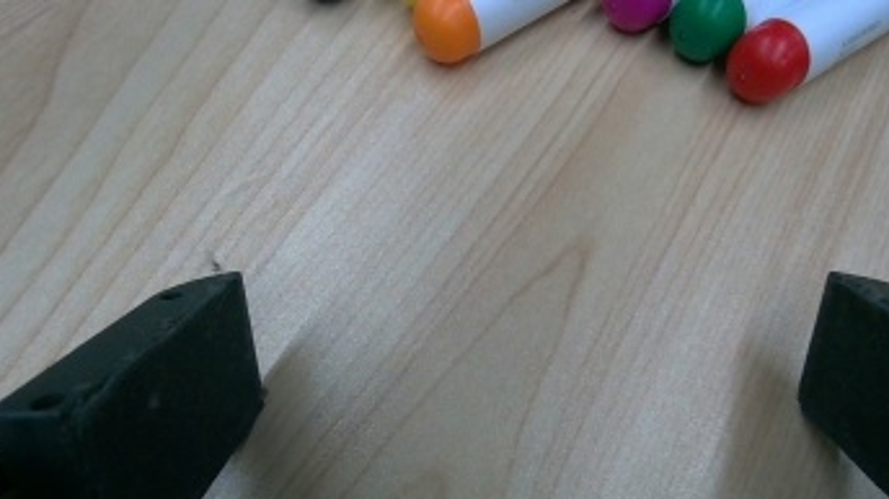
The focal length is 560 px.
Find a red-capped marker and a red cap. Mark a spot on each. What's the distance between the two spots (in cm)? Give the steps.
Red-capped marker: at (817, 32), depth ~ 10.8 cm
Red cap: at (768, 58), depth ~ 10.8 cm
Difference in the image plane ~ 1.1 cm
Depth difference = 10.8 - 10.8 = 0.0 cm
Distance = sqrt(difference in the image plane**2 + depth difference**2) = sqrt(1.1**2 + 0.0**2) = 1.1 cm
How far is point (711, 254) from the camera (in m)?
0.10
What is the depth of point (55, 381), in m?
0.05
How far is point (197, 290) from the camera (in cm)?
7.1
